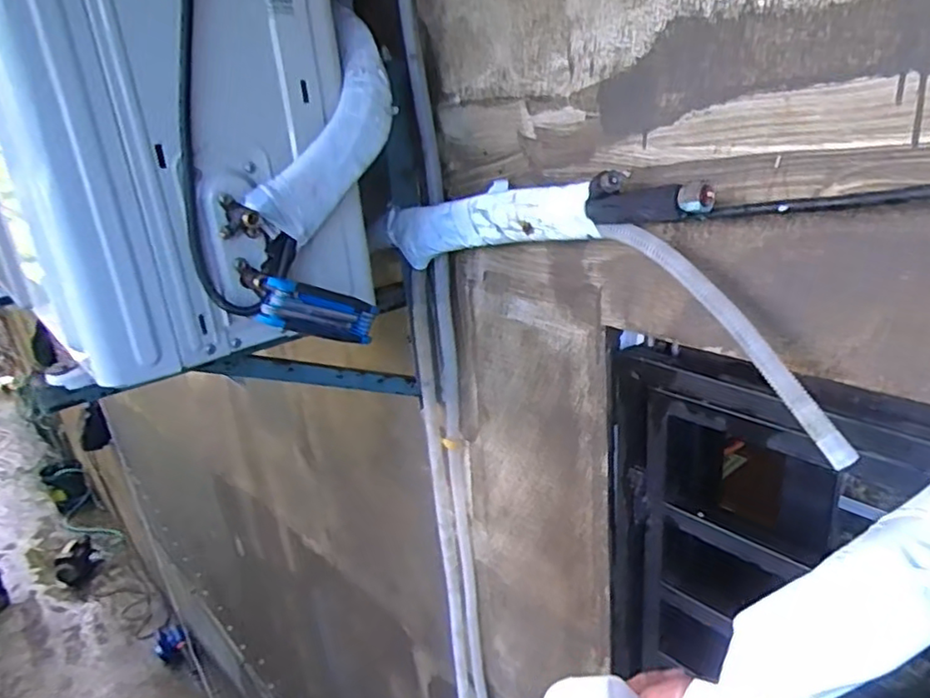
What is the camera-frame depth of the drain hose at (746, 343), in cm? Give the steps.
Edges: (621, 224), (858, 461)
Physical size across the view: about 27.1 cm
Size in the image = sqrt((858 - 621)^2 + (461 - 224)^2) = 335 px
Focal length: about 650 px
Distance = focal length * physical size / size in the image = 650 * 27.1 / 335 = 52.6 cm
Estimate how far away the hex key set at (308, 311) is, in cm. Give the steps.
Edges: (254, 284), (376, 316)
Physical size across the view: about 11.2 cm
Size in the image = sqrt((376 - 254)^2 + (316 - 284)^2) = 126 px
Distance = focal length * physical size / size in the image = 650 * 11.2 / 126 = 57.8 cm
